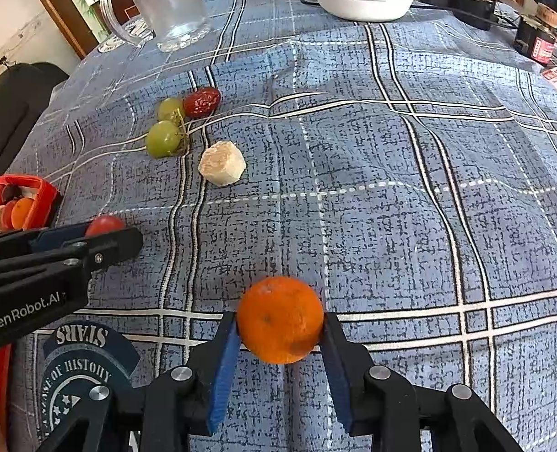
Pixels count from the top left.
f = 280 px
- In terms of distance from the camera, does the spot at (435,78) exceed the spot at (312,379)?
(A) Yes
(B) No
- (A) Yes
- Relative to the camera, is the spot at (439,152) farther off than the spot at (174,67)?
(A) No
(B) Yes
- (A) No
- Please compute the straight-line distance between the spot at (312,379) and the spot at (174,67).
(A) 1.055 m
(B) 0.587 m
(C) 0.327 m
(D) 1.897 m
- (C) 0.327 m
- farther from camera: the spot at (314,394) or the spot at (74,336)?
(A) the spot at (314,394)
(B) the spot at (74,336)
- (B) the spot at (74,336)
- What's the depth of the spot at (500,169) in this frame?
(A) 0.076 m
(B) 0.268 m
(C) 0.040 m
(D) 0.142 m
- (D) 0.142 m
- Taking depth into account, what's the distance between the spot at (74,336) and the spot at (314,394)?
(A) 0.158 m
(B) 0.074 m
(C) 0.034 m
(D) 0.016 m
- (A) 0.158 m
